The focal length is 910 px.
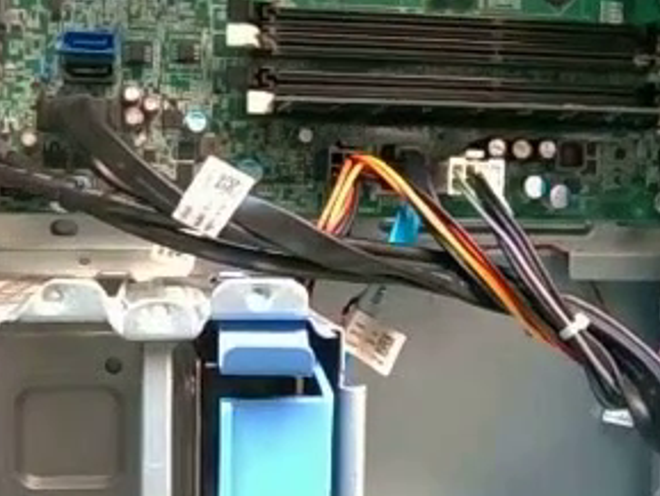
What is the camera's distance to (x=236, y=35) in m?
0.280

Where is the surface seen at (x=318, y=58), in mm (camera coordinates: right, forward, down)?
(-4, 296, -61)

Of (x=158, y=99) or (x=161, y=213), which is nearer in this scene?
(x=161, y=213)

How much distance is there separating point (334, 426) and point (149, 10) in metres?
0.171

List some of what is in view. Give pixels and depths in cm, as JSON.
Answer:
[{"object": "disk", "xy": [272, 453], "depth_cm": 16.3}]

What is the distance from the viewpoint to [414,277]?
0.829 ft

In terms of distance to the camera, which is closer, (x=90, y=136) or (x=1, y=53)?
(x=90, y=136)

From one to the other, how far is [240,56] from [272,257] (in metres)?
0.081

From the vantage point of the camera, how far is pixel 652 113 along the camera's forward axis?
0.310 metres

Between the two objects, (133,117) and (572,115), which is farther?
(572,115)

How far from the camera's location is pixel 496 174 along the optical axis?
0.290m

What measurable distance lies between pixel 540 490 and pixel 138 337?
0.235m

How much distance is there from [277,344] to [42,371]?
174mm

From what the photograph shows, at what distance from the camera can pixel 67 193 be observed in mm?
238

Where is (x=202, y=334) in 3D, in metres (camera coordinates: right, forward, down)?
(-0.023, 0.163, 0.016)

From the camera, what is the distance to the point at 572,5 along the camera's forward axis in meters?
0.321

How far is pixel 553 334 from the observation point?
266 millimetres

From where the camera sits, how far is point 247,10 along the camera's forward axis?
28.0cm
